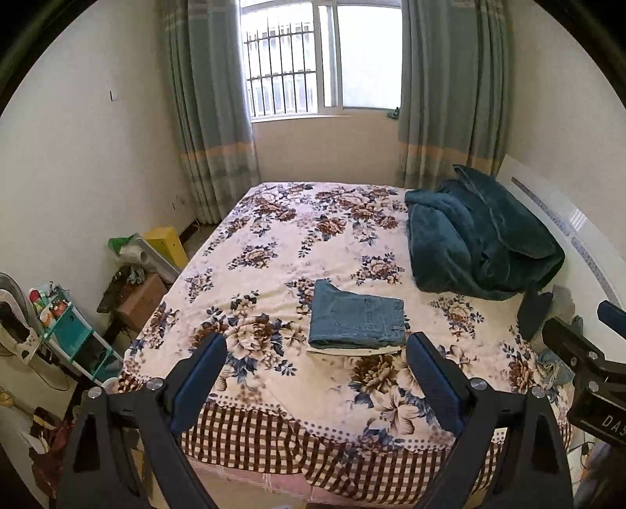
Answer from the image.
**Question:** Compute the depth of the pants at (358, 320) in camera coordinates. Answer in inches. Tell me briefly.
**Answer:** The range from the camera to the pants at (358, 320) is 26.7 in.

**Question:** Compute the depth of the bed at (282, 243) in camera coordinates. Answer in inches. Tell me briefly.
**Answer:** The range from the camera to the bed at (282, 243) is 43.1 in.

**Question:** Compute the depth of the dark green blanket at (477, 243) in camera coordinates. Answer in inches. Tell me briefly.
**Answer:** The range from the camera to the dark green blanket at (477, 243) is 30.2 in.

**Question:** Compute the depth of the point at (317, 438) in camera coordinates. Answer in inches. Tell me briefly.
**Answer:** The range from the camera to the point at (317, 438) is 18.6 in.

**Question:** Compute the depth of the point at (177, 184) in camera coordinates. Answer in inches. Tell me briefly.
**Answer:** The range from the camera to the point at (177, 184) is 70.2 in.

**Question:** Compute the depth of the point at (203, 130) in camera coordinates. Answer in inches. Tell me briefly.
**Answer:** The range from the camera to the point at (203, 130) is 59.5 in.

